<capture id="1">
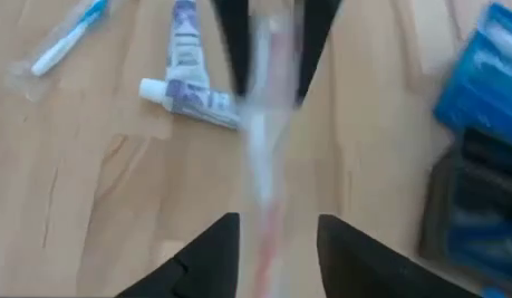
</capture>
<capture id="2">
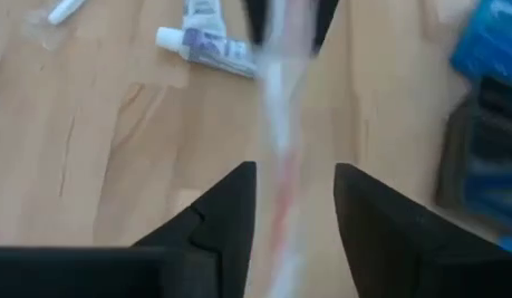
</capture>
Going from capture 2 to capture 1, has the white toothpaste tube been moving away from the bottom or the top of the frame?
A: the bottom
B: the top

B: the top

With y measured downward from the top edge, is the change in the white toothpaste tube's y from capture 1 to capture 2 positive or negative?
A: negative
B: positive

A: negative

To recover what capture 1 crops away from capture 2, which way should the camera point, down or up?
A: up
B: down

B: down

